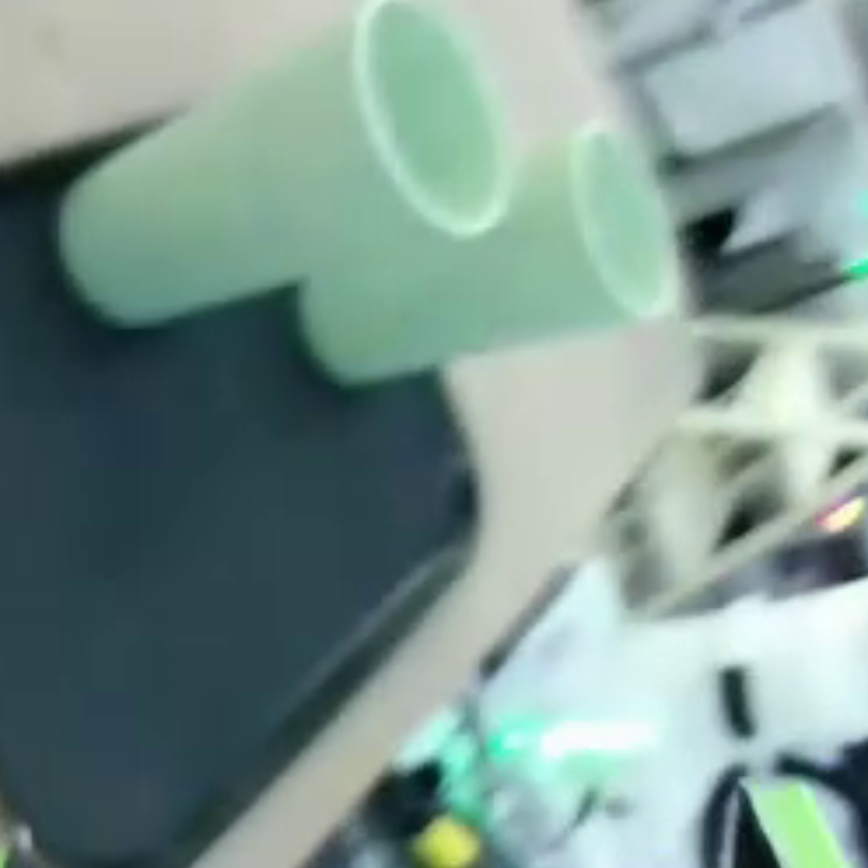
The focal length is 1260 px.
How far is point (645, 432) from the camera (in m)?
0.89
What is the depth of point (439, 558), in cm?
64.9
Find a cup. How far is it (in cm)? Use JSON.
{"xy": [358, 148], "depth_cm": 39.5}
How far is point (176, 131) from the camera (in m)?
0.46
